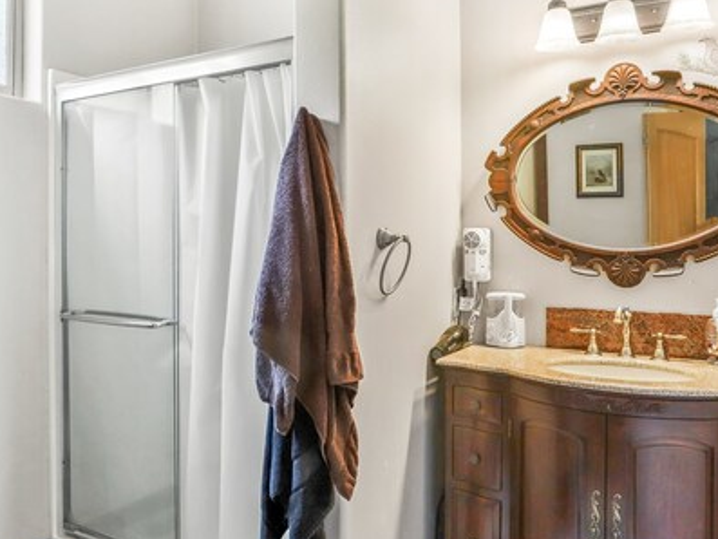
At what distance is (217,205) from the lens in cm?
218

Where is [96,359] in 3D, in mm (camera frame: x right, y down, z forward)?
(-1075, 367, 2500)

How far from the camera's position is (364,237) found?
6.43 feet

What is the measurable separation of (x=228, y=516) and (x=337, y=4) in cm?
170

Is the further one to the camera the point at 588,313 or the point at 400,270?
the point at 588,313

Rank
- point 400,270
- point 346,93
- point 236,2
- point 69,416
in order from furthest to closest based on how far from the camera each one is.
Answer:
1. point 236,2
2. point 69,416
3. point 400,270
4. point 346,93

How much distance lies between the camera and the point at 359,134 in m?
1.90

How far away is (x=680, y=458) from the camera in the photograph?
200 centimetres

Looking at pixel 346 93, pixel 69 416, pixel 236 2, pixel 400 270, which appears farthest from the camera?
pixel 236 2

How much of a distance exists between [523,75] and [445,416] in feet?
4.57

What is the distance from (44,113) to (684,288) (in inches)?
102

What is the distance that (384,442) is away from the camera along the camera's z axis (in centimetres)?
211

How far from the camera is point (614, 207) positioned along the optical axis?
255cm

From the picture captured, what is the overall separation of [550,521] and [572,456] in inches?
9.2

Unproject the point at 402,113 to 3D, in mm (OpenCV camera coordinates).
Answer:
(141, -536, 2182)

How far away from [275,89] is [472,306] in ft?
3.94

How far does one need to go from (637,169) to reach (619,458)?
3.59 feet

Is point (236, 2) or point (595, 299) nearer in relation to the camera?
point (595, 299)

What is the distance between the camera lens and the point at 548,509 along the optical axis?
7.08 feet

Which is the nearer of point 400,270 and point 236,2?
point 400,270

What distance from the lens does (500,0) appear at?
2674mm

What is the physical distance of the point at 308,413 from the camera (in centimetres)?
174

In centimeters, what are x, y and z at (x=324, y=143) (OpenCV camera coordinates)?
(-10, -36, 181)
